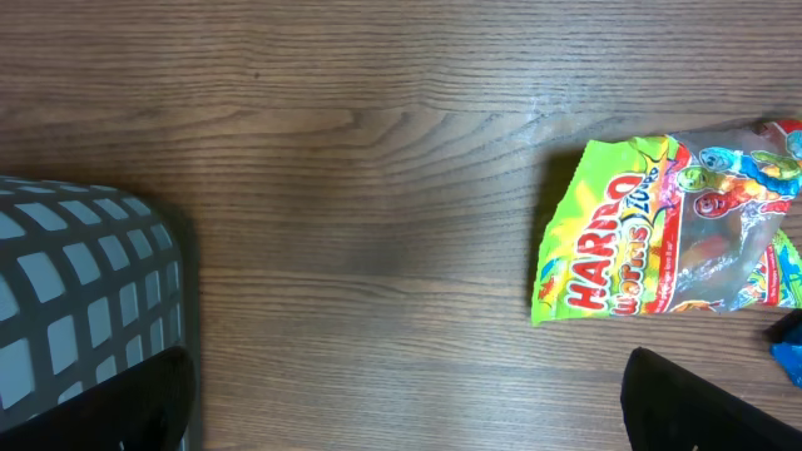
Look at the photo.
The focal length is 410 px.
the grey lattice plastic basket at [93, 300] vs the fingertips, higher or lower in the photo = higher
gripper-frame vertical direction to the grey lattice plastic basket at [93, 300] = down
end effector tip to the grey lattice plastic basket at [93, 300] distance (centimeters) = 18.0
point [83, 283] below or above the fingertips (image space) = above
